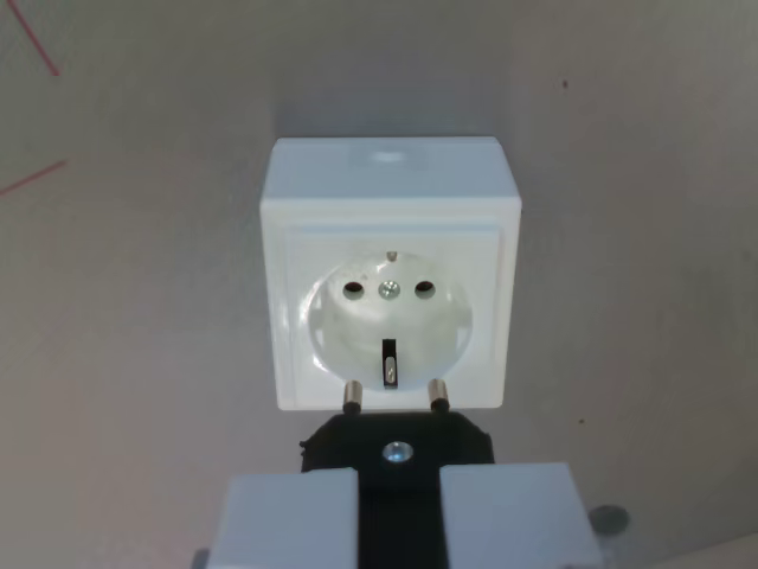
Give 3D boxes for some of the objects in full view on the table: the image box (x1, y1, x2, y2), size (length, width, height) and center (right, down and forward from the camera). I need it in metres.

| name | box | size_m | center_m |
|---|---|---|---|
| white power socket | [261, 138, 521, 409] | [0.059, 0.058, 0.051] | [0.003, -0.006, 0.197] |

